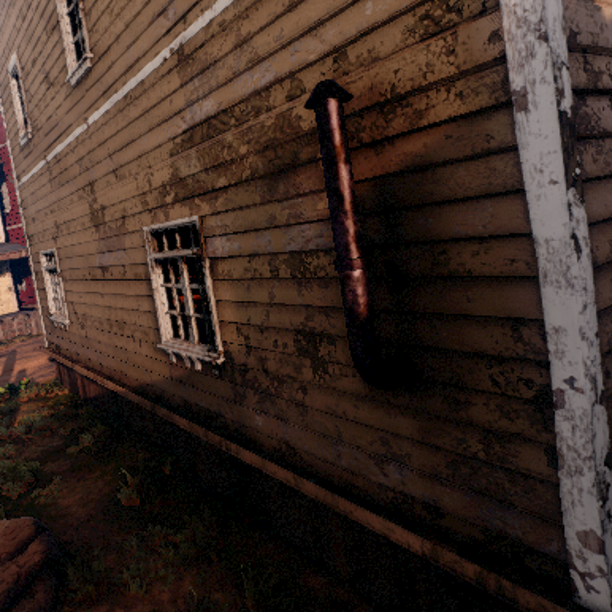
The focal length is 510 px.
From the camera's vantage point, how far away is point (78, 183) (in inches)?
301

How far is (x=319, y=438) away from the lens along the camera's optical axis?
4.30 meters

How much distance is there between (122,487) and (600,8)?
22.1 feet

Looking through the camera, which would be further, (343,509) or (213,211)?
(213,211)

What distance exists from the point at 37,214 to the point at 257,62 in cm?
841

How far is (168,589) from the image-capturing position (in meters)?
4.77

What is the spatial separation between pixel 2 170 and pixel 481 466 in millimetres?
26434

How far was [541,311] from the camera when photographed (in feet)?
8.83

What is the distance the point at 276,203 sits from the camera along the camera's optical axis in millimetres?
4030

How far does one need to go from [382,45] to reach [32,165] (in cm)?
924

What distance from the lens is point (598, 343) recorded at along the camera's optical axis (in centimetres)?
268

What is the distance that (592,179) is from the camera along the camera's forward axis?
2.69 metres

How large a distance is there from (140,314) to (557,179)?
5509 millimetres

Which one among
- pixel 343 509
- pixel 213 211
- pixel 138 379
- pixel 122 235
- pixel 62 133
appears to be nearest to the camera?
pixel 343 509

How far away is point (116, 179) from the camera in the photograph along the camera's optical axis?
6435 millimetres

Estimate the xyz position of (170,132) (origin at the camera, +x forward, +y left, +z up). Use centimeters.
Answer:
(504, 143, 183)

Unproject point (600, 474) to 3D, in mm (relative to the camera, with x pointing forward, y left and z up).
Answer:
(2713, -1356, -780)

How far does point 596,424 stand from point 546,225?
38.0 inches

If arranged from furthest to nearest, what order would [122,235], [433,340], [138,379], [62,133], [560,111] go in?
1. [62,133]
2. [138,379]
3. [122,235]
4. [433,340]
5. [560,111]

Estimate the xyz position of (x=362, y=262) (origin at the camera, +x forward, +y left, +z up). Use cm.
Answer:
(300, -31, 26)

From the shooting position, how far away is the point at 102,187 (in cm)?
690

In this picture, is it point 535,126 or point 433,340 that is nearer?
point 535,126

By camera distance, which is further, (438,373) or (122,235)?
(122,235)
